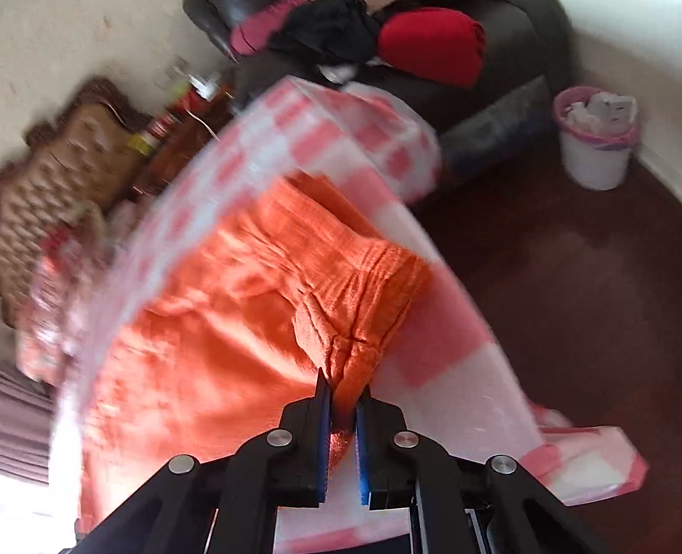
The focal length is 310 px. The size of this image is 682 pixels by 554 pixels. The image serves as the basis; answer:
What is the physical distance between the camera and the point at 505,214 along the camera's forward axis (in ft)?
2.60

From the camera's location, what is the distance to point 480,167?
73.9 cm

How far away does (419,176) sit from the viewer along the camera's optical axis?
1.972 ft

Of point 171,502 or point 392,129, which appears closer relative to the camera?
point 171,502

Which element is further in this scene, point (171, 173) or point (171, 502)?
point (171, 173)

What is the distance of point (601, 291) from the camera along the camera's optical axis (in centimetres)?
56.2

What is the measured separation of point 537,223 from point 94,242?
1.69 meters

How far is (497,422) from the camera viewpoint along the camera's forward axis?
11.3cm

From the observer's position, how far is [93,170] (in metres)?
1.12

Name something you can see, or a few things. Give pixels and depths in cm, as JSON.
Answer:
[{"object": "pink-checked tablecloth", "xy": [447, 330], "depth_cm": 14.6}]

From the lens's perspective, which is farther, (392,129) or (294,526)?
(392,129)

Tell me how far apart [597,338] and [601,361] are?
0.06 metres

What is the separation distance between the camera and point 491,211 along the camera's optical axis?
0.82 meters

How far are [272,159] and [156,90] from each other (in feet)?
4.30

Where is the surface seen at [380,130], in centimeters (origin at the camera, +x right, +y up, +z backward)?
(7.2, 26.8, -52.7)

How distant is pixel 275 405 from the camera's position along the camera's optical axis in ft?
0.54

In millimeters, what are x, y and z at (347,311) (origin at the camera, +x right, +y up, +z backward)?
(3, -14, -125)
